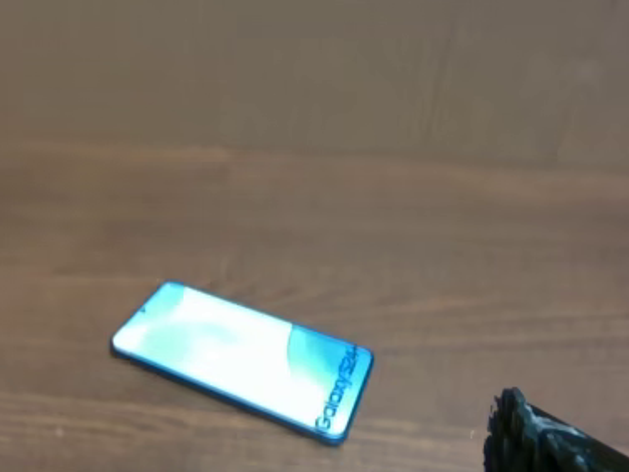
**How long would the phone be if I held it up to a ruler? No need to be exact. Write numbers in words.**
Sixteen centimetres

